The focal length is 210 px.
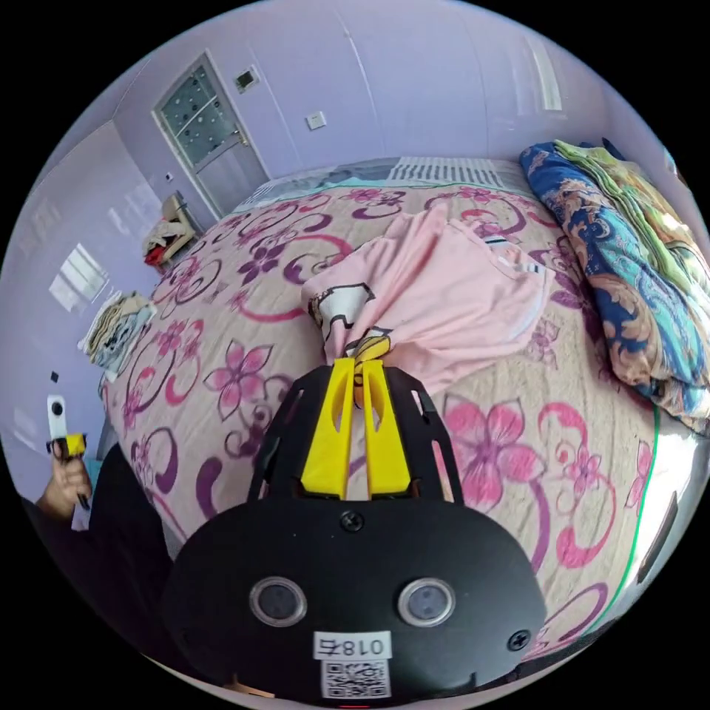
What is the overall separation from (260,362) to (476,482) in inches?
13.26

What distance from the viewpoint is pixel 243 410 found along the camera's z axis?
10.97 inches

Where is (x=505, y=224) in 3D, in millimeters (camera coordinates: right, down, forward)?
(353, -327, 354)

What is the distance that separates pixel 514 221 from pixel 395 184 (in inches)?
18.47

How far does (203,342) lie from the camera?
14.82 inches

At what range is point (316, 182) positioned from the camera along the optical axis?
32.77 inches

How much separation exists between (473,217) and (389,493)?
0.58 metres

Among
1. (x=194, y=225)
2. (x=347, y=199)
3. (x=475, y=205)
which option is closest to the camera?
(x=475, y=205)

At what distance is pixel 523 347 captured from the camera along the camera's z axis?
0.23 m

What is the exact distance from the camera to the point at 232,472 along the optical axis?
234 millimetres

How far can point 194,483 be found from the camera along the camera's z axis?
231mm

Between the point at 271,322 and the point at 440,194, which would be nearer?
the point at 271,322

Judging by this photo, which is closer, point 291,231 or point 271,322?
point 271,322

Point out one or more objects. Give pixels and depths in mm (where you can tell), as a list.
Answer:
- flowered bedspread (237, 370): 319 mm
- pink short sleeve (444, 296)

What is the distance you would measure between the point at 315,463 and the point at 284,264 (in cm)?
47.5

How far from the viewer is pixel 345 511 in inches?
1.86

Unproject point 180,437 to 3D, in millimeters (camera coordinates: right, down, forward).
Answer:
(-311, 133, 275)

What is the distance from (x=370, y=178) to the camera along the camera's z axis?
68.4cm
